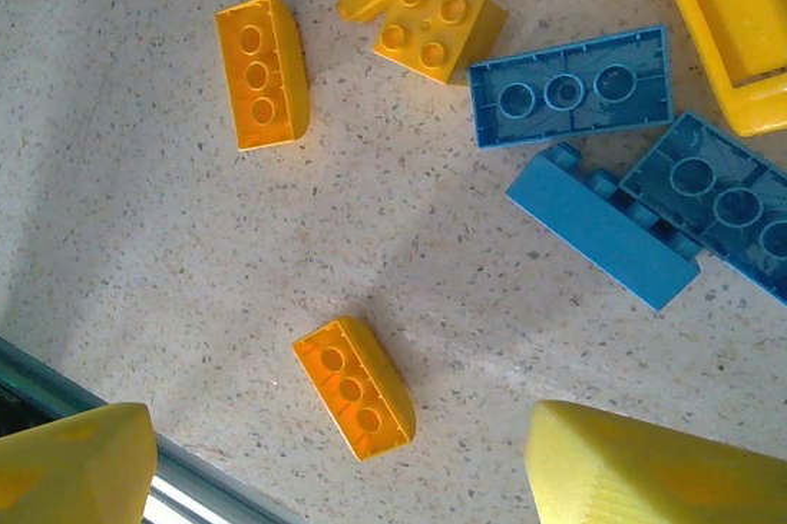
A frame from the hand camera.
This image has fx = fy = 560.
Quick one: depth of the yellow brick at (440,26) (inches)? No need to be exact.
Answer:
8
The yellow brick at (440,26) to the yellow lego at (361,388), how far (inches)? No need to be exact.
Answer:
6
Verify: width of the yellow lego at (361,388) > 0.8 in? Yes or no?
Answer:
Yes
